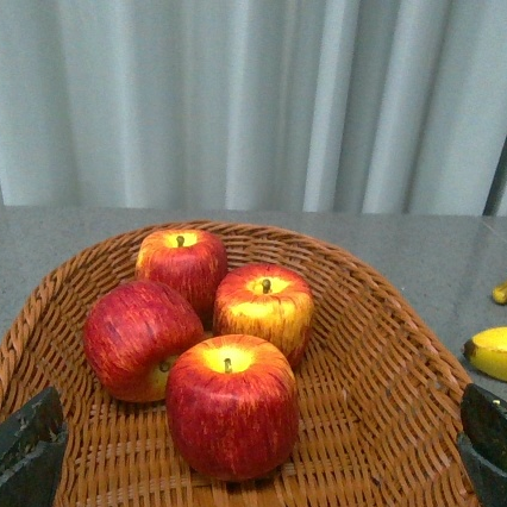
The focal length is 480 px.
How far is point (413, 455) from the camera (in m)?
0.238
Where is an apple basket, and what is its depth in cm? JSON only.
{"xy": [373, 493], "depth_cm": 24.1}
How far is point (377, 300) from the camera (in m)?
0.312
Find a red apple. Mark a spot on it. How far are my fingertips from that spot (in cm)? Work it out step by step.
Where the fingertips would meet: at (252, 392), depth ≈ 10.2 cm
Red apple: at (264, 300), depth ≈ 28.7 cm
Ahead = object depth - fingertip depth = 28.7 - 10.2 = 18.5 cm
Right of the fingertips ≈ 2.4 cm
Down from the fingertips ≈ -1.7 cm
Distance = sqrt(ahead^2 + right^2 + down^2) = sqrt(18.5^2 + 2.4^2 + (-1.7)^2) = 18.7 cm
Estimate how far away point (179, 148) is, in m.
0.630
